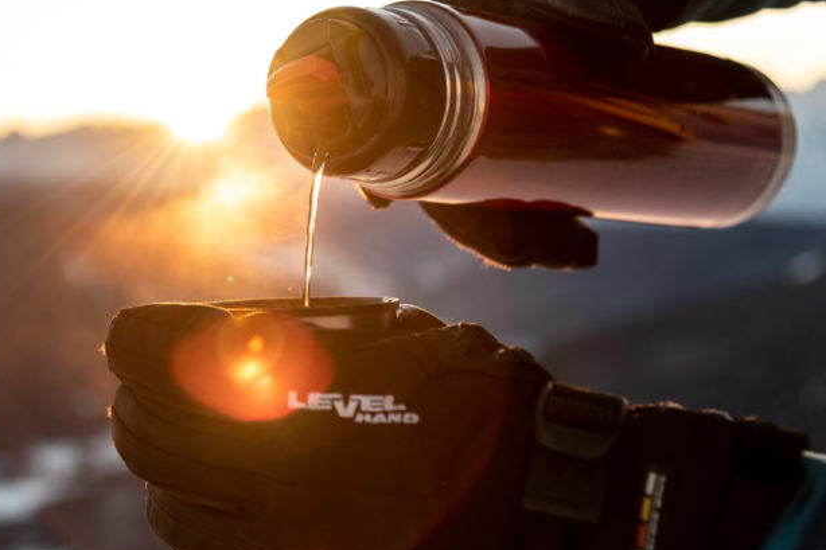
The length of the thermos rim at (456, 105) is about 7.5 centimeters.
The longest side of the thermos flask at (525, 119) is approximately 23.6 centimeters.
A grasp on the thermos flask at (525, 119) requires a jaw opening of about 8.2 centimeters.
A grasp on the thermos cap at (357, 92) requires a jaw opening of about 7.1 centimeters.
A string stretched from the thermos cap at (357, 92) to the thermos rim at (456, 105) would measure 5.0 centimeters.
